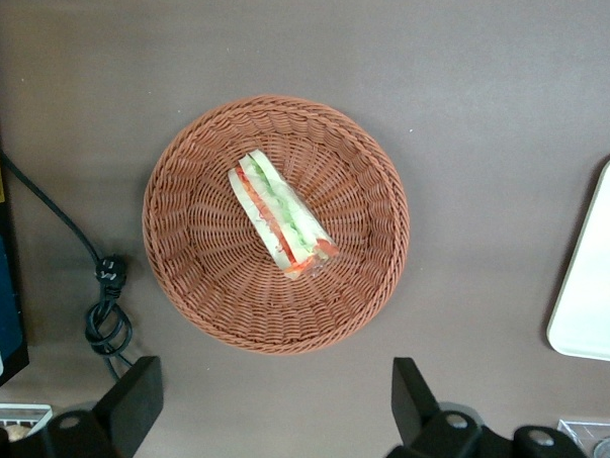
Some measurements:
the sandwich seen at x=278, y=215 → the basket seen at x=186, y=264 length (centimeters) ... 16.4
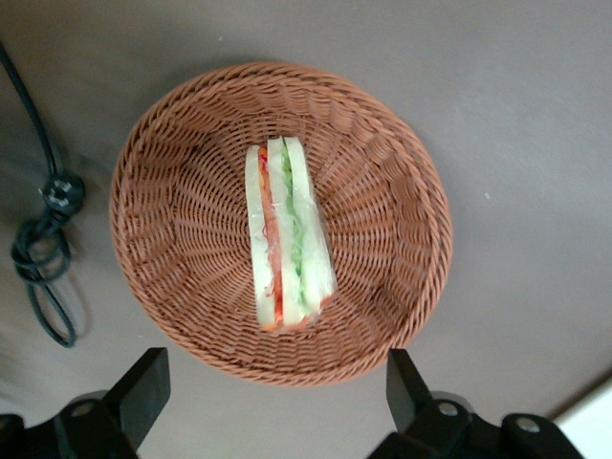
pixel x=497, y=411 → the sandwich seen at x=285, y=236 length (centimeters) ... 33.6
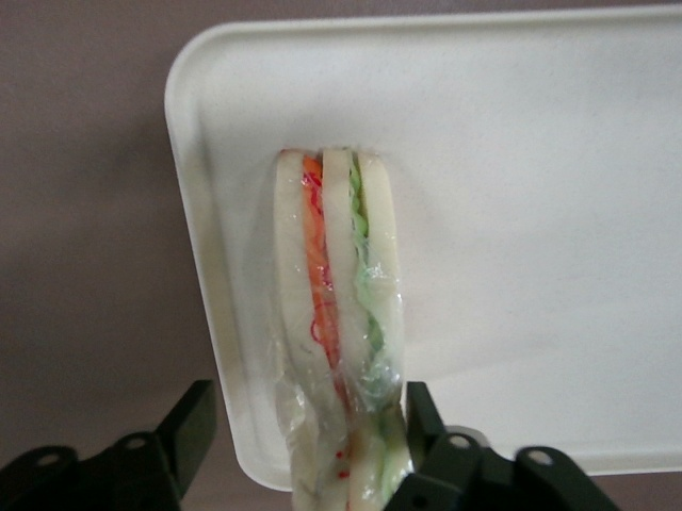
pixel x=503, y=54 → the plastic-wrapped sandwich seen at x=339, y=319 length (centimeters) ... 13.3
